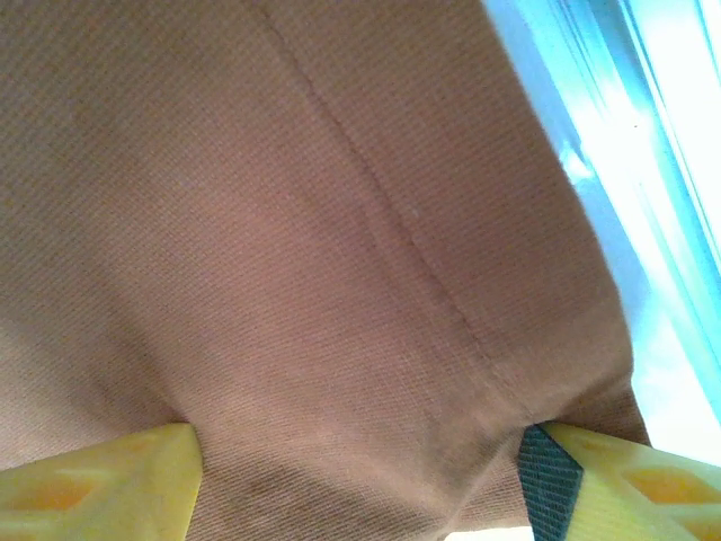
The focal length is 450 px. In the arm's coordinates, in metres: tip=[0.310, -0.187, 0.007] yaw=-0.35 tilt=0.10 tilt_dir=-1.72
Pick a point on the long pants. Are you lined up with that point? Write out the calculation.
Long pants: pixel (282, 225)
Where the gripper would land: (363, 442)
Offset right in the image ~ -0.012 m
Offset up in the image ~ 0.049 m
Image right, in the arm's axes = (cos(yaw), sin(yaw)) = (cos(-0.35), sin(-0.35)) = (0.939, -0.343)
Image up, in the arm's axes = (-sin(yaw), cos(yaw)) = (0.343, 0.939)
Move = offset right * image right + offset up * image up = -0.012 * (0.939, -0.343) + 0.049 * (0.343, 0.939) = (0.006, 0.050) m
New position = tip + move = (0.310, -0.187) + (0.006, 0.050) = (0.316, -0.137) m
Distance to move = sqrt(0.006**2 + 0.050**2) = 0.050 m
Lined up (within 0.02 m)? 0.050 >= 0.02, so no
